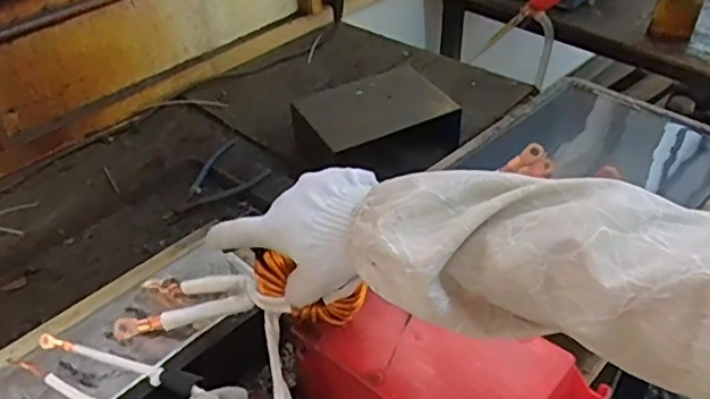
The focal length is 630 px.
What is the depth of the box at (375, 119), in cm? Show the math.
Edges: (298, 154), (455, 101)
Actual size ≈ 23.8 cm
Size in pixels = √((455 - 298)² + (154 - 101)²) = 166 px
Depth = focal length × actual size / size in pixels = 630 × 23.8 / 166 = 90.3 cm
